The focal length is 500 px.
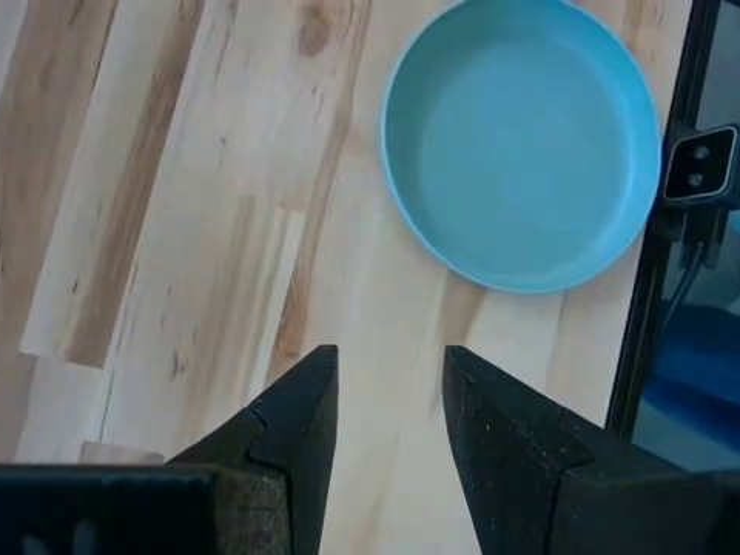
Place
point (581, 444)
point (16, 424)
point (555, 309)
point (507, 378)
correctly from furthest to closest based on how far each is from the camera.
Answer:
point (555, 309), point (16, 424), point (507, 378), point (581, 444)

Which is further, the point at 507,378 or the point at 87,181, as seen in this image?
the point at 87,181

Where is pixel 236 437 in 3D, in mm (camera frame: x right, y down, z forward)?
(-18, 21, 65)

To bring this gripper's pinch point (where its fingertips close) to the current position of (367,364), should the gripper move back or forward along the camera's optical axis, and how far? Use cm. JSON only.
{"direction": "forward", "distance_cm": 19.3}

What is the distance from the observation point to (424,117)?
31.2 centimetres

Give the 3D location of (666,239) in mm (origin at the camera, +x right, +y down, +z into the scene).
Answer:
(203, -26, 347)

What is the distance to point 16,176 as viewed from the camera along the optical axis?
261mm

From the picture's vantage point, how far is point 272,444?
6.3cm

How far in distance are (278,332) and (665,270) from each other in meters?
0.263

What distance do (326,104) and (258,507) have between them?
0.942 feet

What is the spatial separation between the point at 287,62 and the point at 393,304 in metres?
0.158

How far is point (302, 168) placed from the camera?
0.297m

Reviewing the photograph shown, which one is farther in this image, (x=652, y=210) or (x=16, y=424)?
(x=652, y=210)

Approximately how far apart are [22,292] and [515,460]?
28.2 centimetres

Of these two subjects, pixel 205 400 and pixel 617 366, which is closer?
pixel 205 400

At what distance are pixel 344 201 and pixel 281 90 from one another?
75 millimetres

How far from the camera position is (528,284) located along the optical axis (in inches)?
12.39

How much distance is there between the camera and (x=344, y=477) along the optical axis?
0.298 metres

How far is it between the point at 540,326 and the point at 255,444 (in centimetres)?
29.5

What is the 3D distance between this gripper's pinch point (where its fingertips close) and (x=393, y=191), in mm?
194

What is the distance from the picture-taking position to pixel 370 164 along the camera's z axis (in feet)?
1.005

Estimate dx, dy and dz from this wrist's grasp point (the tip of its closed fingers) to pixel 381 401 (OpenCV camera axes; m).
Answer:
(0.001, 0.055, 0.195)

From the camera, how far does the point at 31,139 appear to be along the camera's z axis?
263mm

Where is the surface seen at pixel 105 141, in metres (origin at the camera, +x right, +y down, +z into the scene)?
(-0.147, -0.076, 0.272)

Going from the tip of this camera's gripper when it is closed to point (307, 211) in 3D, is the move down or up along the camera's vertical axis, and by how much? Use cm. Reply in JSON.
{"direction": "up", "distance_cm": 5.9}

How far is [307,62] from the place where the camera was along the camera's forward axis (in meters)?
0.299

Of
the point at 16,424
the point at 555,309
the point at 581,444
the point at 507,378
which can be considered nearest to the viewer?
the point at 581,444
